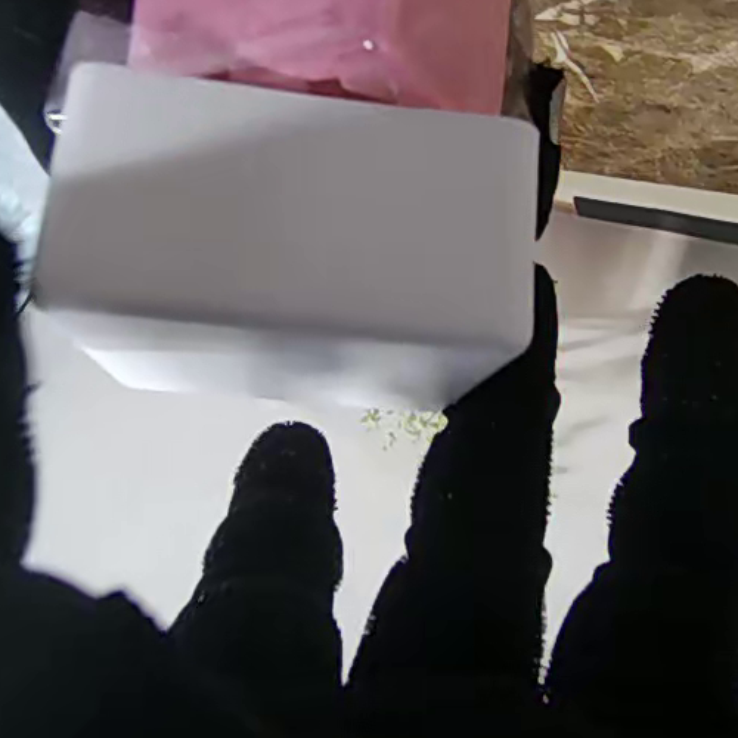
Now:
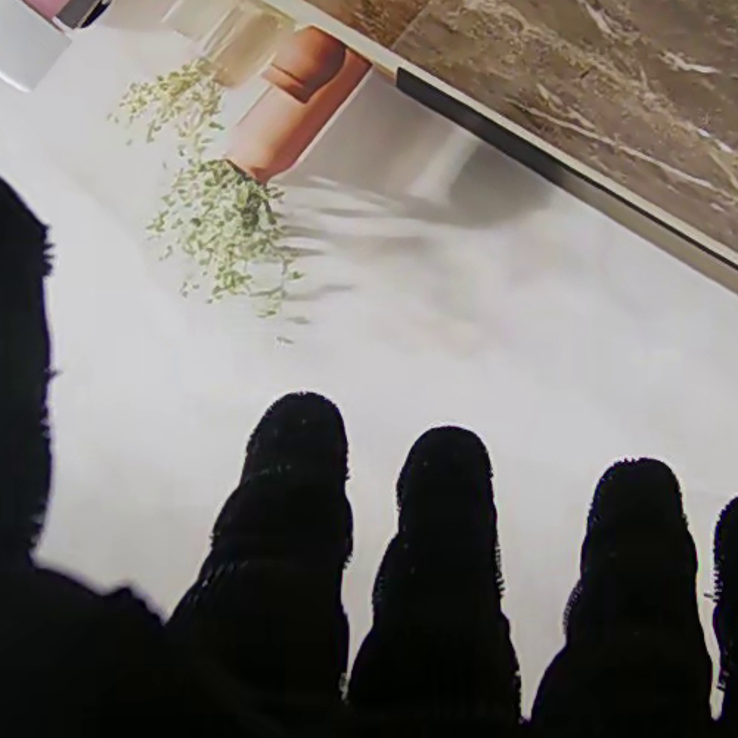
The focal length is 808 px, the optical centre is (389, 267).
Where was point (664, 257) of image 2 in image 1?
out of view
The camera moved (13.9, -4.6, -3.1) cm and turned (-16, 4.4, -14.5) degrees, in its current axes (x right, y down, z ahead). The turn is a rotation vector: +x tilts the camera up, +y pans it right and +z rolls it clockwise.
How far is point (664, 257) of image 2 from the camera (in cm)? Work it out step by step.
Match in image 1: out of view, so can't triangulate
Depth ≈ 63.4 cm
